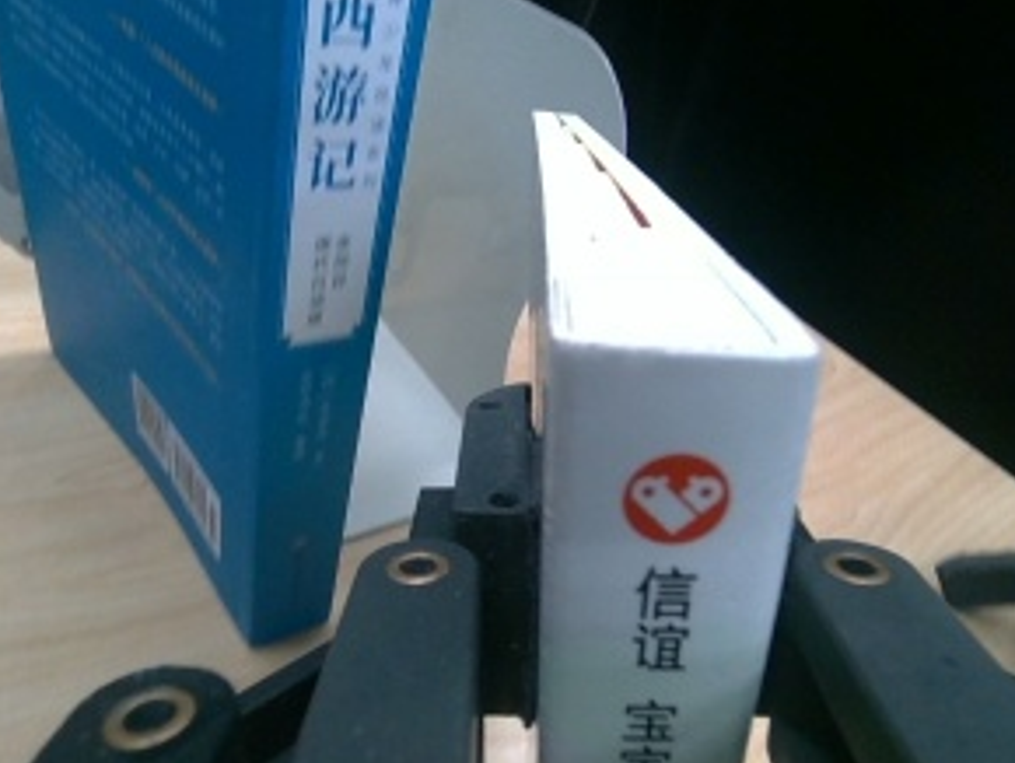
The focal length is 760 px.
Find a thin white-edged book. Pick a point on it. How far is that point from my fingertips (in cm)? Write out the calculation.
Where the fingertips would meet: at (577, 456), depth: about 11.4 cm
Thin white-edged book: at (677, 358), depth: about 5.7 cm
Ahead = object depth - fingertip depth = 5.7 - 11.4 = -5.7 cm
Right of the fingertips: about 0.3 cm
Down from the fingertips: about -1.1 cm
Distance = sqrt(ahead^2 + right^2 + down^2) = sqrt((-5.7)^2 + 0.3^2 + (-1.1)^2) = 5.8 cm
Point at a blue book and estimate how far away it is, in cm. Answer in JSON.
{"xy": [208, 103], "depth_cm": 15.3}
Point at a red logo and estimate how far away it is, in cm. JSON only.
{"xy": [677, 484], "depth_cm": 6.1}
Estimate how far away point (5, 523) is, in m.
0.251
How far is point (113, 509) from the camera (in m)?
0.266
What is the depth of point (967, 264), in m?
0.987
